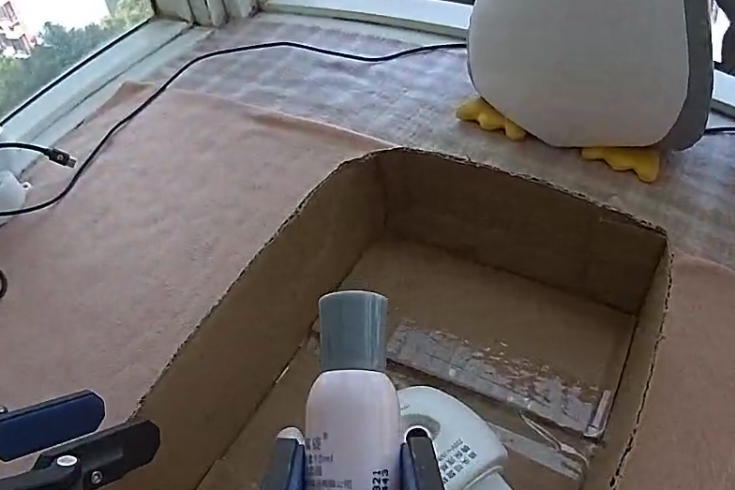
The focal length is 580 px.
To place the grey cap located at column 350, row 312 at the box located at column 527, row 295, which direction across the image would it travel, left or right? right
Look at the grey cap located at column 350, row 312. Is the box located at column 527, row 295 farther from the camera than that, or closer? farther
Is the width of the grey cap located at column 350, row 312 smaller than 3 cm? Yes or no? yes
